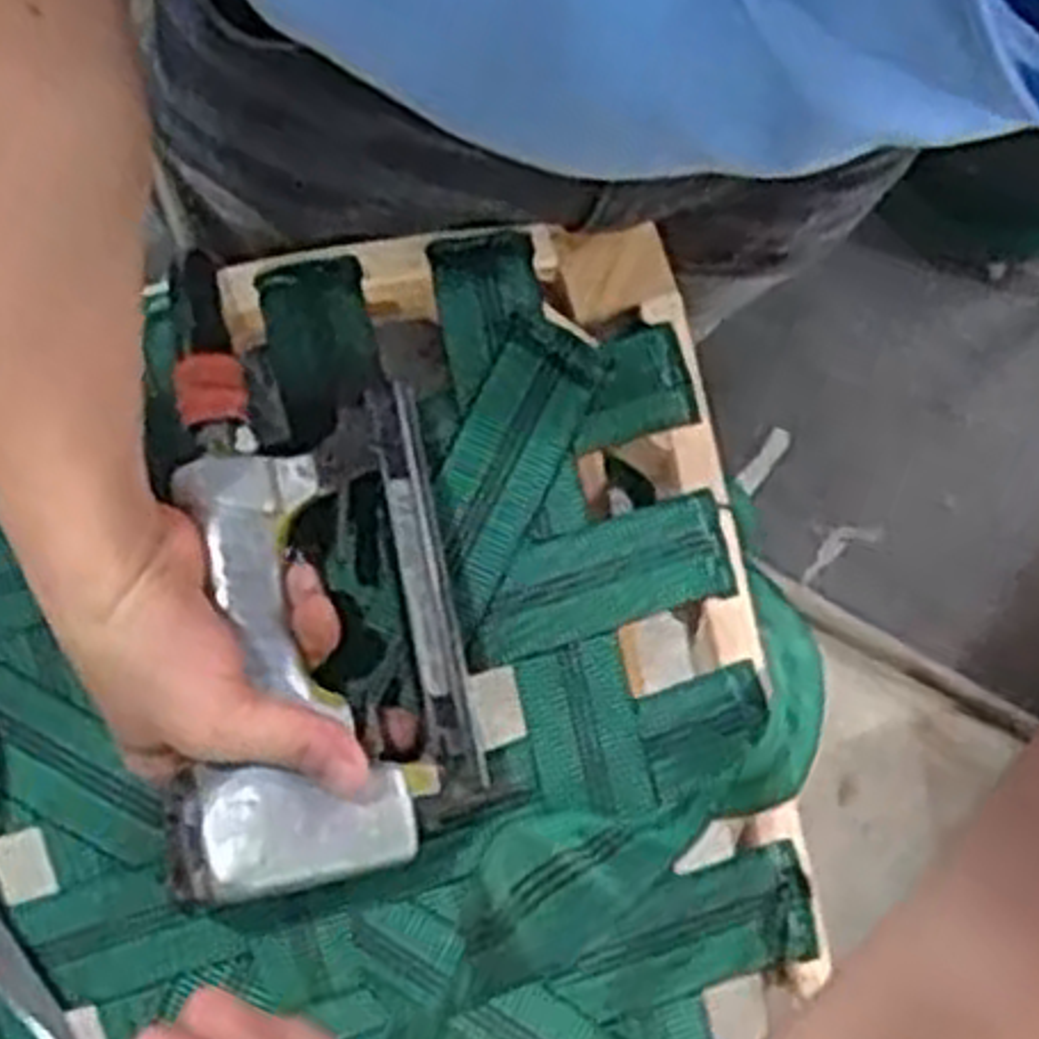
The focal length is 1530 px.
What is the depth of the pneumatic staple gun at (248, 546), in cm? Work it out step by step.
Edges: (206, 255), (214, 904)
Physical size: about 26.2 cm
Apparent size = sqrt((214 - 206)^2 + (904 - 255)^2) = 649 px
Distance = focal length * physical size / apparent size = 1530 * 26.2 / 649 = 61.8 cm
